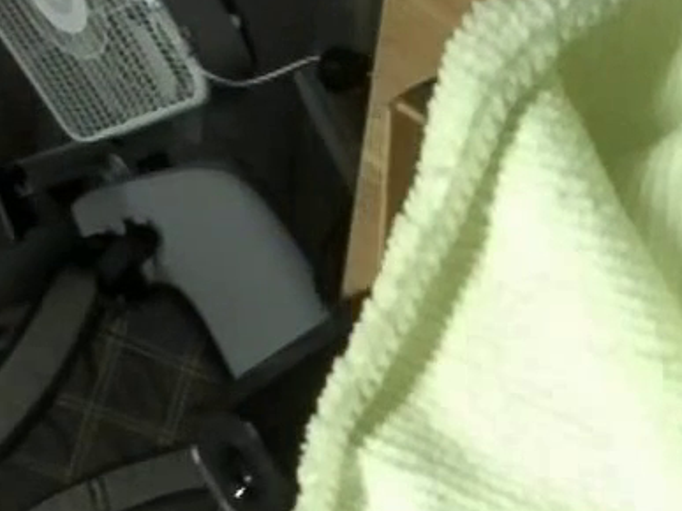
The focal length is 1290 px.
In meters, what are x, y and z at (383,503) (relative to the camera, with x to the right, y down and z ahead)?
(0.006, 0.037, 0.195)

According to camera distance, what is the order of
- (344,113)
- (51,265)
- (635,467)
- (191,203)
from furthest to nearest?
1. (344,113)
2. (51,265)
3. (191,203)
4. (635,467)

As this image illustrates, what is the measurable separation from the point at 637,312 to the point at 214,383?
1408 millimetres

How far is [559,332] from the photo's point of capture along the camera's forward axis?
6.83 inches

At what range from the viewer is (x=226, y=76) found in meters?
2.15

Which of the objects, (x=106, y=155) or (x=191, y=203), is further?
(x=106, y=155)

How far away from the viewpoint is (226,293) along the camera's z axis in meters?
1.51

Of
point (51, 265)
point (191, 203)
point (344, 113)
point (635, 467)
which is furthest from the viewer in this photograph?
point (344, 113)

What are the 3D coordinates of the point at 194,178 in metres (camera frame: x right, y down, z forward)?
(-0.151, -0.080, 1.461)

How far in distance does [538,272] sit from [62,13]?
7.273ft

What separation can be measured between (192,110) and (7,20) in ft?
1.37

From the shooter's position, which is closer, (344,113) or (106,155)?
(106,155)

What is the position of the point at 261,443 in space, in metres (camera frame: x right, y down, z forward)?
(-0.046, 0.115, 0.802)

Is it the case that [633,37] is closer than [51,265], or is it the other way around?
[633,37]

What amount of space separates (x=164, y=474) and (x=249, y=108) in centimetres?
83.7

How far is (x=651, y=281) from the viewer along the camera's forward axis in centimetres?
16.6

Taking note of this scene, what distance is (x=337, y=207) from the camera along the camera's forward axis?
2139mm

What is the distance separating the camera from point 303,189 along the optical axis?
219.3cm

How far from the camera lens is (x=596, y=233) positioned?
170 mm

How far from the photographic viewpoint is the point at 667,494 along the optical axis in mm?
163

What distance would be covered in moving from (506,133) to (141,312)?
4.596 feet

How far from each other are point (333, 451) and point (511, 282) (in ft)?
0.14

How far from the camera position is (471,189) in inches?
7.13
